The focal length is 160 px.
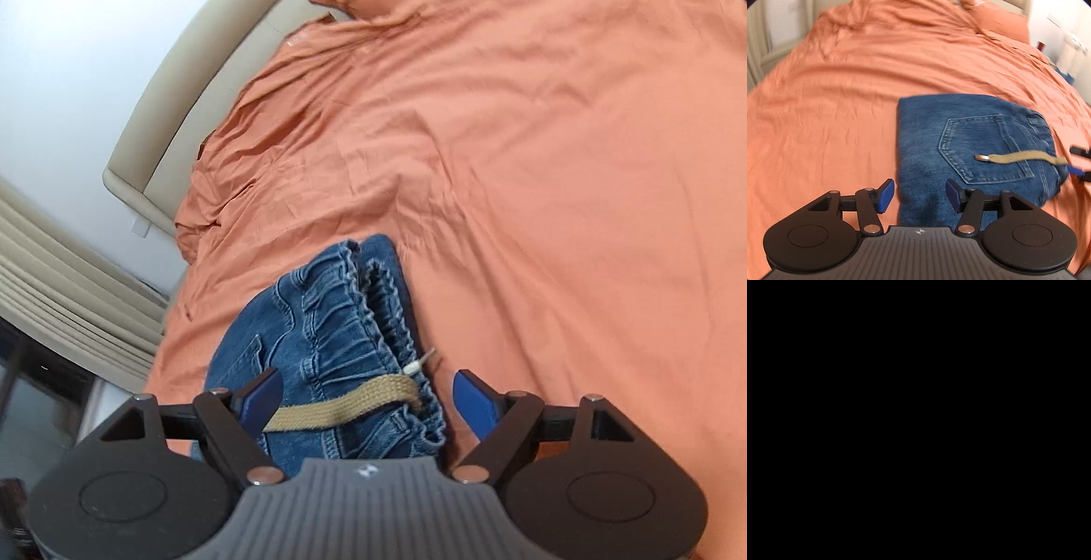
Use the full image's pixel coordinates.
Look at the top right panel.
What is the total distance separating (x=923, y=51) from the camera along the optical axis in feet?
1.522

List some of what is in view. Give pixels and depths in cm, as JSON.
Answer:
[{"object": "orange bedsheet", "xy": [832, 107], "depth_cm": 26.7}, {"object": "tan drawstring", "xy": [1022, 156], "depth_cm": 21.1}]

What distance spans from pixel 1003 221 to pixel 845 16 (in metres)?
0.988

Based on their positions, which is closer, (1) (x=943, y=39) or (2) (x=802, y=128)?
(2) (x=802, y=128)

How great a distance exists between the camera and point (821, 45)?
46.6cm

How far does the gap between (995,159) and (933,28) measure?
72.7 centimetres

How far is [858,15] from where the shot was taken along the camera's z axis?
0.583m

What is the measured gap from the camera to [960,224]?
0.065 meters

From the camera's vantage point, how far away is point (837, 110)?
0.266m

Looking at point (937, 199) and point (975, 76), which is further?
point (975, 76)

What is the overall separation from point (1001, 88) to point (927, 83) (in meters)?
0.207

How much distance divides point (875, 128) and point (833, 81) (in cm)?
17.5

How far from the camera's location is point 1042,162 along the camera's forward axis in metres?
0.205

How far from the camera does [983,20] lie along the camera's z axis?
770 millimetres

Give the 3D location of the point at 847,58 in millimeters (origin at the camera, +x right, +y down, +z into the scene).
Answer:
(-214, -254, 389)

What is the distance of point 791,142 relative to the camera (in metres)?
0.215

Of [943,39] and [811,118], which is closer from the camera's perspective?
[811,118]

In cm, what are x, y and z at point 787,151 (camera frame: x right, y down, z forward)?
(-22.7, 1.3, 20.3)
